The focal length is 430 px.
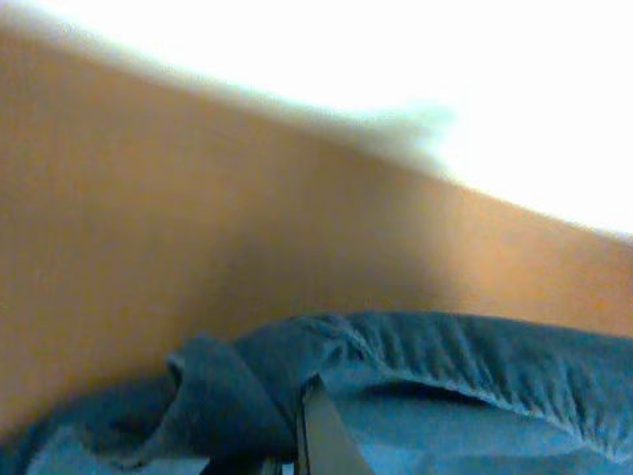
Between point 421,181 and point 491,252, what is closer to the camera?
point 421,181

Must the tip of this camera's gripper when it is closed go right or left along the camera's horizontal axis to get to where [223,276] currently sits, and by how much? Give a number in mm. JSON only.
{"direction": "left", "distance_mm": 71}

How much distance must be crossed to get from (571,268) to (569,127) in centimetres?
24.0

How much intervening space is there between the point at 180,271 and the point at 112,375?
8.9cm

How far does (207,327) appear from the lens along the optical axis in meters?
0.34

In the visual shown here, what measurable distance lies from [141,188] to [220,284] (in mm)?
100

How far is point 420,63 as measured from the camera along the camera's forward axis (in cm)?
38.8

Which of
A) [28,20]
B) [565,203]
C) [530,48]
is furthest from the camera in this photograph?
[565,203]

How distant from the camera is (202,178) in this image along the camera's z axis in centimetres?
36.2

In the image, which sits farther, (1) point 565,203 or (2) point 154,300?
(1) point 565,203

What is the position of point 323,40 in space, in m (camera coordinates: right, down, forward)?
(0.006, -0.166, 0.361)

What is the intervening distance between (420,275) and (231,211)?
21.9cm

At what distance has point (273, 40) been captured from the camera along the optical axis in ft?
1.19

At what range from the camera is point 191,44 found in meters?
0.37

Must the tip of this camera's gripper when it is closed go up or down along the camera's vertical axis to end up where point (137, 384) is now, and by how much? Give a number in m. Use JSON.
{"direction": "down", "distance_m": 0.067}

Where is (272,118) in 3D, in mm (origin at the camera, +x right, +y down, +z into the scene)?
(-43, -116, 414)

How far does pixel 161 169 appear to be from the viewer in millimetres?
344

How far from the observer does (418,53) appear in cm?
37.5

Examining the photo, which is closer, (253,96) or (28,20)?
(28,20)

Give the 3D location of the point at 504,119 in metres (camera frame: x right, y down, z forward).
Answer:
(0.199, -0.126, 0.466)

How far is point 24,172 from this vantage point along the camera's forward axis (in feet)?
0.95

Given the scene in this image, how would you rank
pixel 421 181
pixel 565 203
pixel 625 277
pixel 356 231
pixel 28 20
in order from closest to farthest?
pixel 28 20 < pixel 356 231 < pixel 421 181 < pixel 565 203 < pixel 625 277

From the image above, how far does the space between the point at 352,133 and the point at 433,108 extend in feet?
0.28

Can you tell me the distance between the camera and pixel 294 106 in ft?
1.41

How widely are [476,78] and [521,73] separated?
1.49 inches

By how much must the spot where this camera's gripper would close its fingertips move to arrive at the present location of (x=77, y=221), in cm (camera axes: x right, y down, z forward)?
(-16.9, -4.6, 20.8)

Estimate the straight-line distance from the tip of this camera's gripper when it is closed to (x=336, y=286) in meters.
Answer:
0.32
